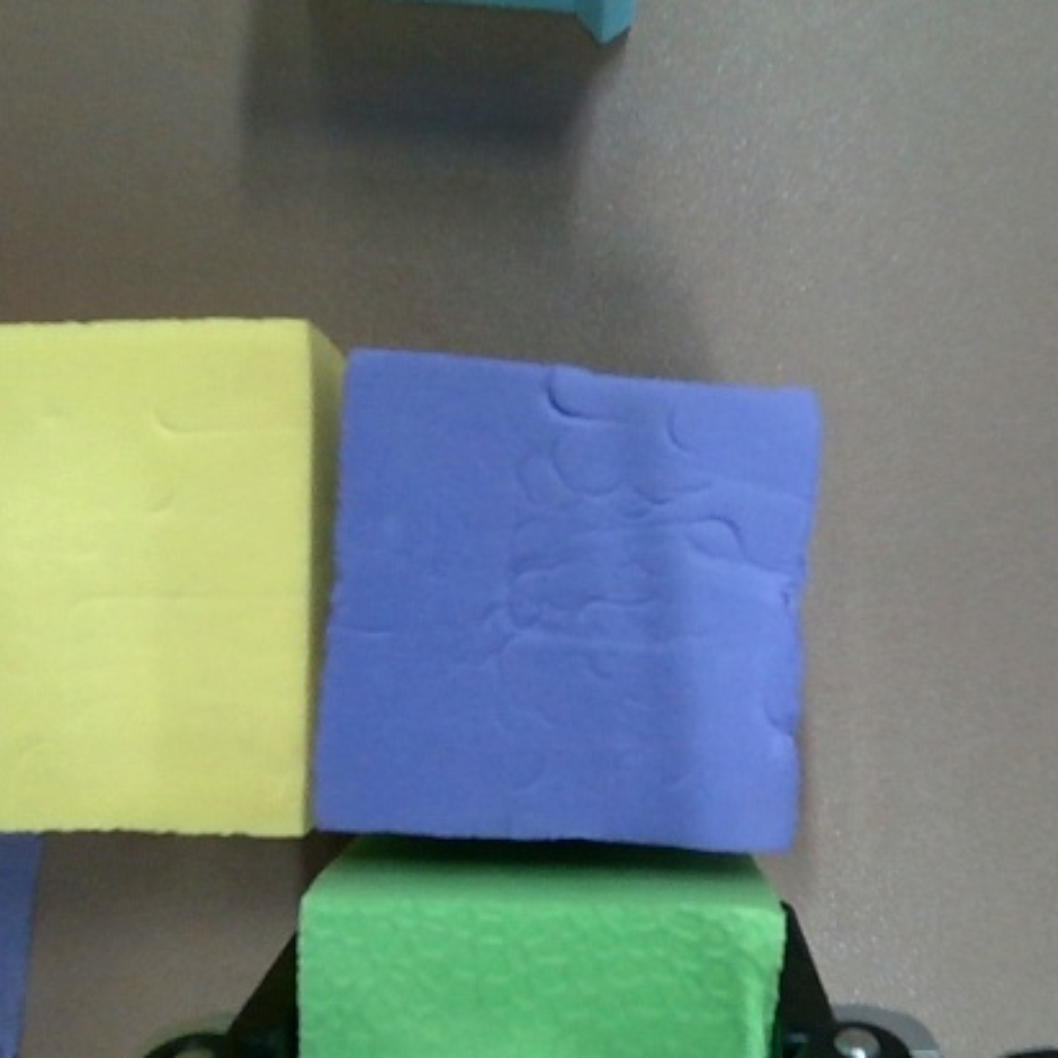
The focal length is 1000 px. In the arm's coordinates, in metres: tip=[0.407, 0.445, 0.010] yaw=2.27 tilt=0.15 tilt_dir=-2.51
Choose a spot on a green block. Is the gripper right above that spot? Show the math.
Green block: at (539, 1020)
Where the gripper would land: (553, 948)
Error right in the image ≈ 0.000 m
Error up in the image ≈ 0.005 m, ignoring height (the point only appears below the landing spot because of the viewpoint)
Image right, in the arm's axes = (cos(yaw), sin(yaw)) = (cos(2.27), sin(2.27)) = (-0.644, 0.765)
Image up, in the arm's axes = (-sin(yaw), cos(yaw)) = (-0.765, -0.644)
Move = error right · image right + error up · image up = 0.000 · (-0.644, 0.765) + 0.005 · (-0.765, -0.644) = (-0.004, -0.003) m
Target = tip + move = (0.407, 0.445) + (-0.004, -0.003) = (0.403, 0.442) m
Length of the move = √((-0.004)² + (-0.003)²) = 0.005 m
Lined up (within 0.02 m)? 0.005 < 0.02, so yes
